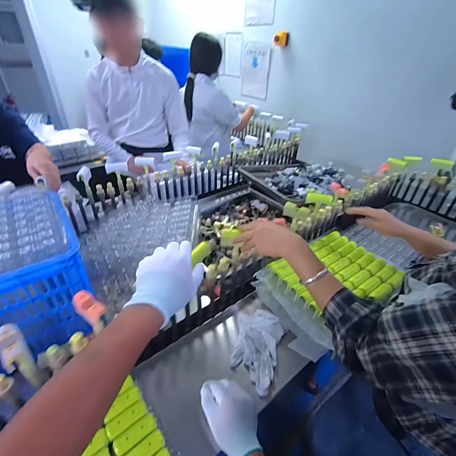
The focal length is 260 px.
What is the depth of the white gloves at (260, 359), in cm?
67.1
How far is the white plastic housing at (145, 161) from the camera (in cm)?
106.4
